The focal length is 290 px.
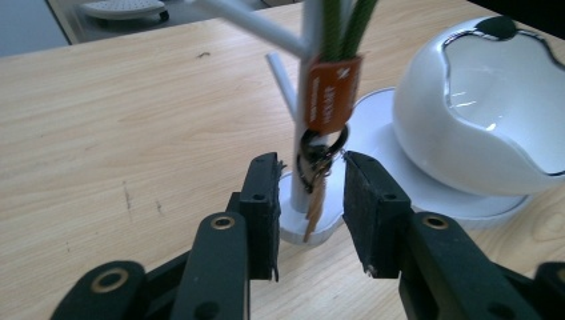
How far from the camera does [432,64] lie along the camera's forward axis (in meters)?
0.189

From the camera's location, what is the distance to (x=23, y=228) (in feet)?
0.674

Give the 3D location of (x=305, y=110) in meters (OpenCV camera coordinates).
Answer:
(0.011, -0.023, 0.135)

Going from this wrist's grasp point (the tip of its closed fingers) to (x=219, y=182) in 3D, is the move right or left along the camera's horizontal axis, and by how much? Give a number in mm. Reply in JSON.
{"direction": "left", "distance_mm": 63}

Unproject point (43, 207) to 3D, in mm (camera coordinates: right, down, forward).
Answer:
(-182, 36, 218)

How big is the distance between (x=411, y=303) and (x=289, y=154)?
0.673ft

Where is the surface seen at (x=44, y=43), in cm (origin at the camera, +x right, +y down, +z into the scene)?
(-91.8, -45.1, 110.6)

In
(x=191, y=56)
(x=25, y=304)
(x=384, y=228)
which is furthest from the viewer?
(x=191, y=56)

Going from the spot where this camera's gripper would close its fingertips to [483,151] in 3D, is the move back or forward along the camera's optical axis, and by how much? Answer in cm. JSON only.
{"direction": "forward", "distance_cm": 5.9}

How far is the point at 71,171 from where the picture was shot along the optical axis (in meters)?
0.241

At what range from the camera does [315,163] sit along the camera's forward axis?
151mm

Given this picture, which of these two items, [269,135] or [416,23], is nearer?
[269,135]

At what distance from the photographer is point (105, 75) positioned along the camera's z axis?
33.5cm

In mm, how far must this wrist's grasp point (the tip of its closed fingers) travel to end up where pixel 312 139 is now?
34

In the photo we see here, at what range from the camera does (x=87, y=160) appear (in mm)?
250

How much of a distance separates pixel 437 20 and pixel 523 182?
402mm

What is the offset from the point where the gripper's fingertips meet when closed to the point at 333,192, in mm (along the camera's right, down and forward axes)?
(30, 18, 113)

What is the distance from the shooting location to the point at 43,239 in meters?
0.201

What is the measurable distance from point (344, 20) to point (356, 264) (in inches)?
6.20

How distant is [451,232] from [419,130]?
0.148 m

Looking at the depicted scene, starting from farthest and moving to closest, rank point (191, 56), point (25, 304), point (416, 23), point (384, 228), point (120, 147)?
1. point (416, 23)
2. point (191, 56)
3. point (120, 147)
4. point (25, 304)
5. point (384, 228)

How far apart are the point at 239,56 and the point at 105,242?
0.268 meters

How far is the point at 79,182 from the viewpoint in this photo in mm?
235

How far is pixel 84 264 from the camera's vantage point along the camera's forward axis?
19.2cm

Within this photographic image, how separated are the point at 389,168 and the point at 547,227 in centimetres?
13.1

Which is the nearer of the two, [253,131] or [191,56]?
[253,131]
